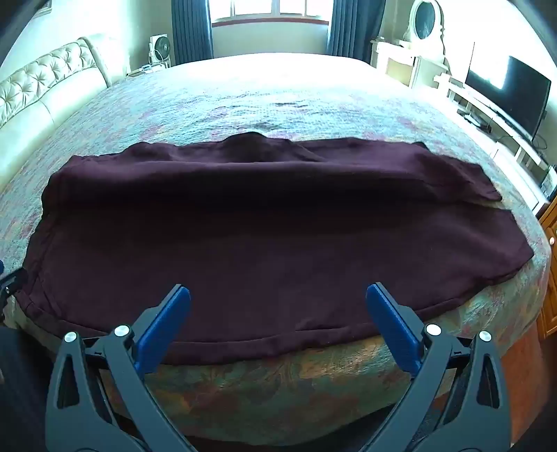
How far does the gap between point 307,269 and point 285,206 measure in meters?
0.104

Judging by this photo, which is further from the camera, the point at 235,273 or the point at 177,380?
the point at 235,273

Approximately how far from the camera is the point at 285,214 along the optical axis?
306 millimetres

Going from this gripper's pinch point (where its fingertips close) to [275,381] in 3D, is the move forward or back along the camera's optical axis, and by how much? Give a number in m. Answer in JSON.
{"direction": "forward", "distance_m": 0.045}

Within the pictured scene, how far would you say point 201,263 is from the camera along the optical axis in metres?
0.254

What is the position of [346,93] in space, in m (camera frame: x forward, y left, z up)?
(0.735, -0.285, 0.560)

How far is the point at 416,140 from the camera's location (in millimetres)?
509

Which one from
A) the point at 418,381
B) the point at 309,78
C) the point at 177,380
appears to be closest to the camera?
the point at 418,381

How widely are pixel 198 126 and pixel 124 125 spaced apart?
36.1 cm

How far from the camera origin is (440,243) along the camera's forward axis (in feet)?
0.921

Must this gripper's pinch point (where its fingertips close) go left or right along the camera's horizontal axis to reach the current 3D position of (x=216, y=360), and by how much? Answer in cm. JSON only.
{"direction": "left", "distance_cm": 6.4}

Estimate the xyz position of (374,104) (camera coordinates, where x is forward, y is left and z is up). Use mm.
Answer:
(669, -367, 472)

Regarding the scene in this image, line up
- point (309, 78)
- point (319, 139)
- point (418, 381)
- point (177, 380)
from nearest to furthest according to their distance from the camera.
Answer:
1. point (418, 381)
2. point (177, 380)
3. point (319, 139)
4. point (309, 78)

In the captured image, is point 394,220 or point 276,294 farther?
point 394,220

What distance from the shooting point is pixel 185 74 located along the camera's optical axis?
1.041m

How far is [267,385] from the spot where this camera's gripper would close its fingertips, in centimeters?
12.9

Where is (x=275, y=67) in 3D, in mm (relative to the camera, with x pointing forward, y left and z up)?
(1031, 19, 966)

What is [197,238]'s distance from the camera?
27.5cm

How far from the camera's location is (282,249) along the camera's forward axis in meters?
0.273

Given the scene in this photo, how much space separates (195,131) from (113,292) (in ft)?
1.401

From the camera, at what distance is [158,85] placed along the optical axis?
3.004ft

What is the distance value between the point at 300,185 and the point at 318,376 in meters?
0.243

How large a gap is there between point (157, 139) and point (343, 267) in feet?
1.729

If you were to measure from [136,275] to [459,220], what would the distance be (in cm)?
55.4

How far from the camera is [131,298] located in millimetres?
213

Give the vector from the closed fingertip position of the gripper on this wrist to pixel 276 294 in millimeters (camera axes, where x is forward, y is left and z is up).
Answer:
(107, 3, -40)

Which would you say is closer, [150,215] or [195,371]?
[195,371]
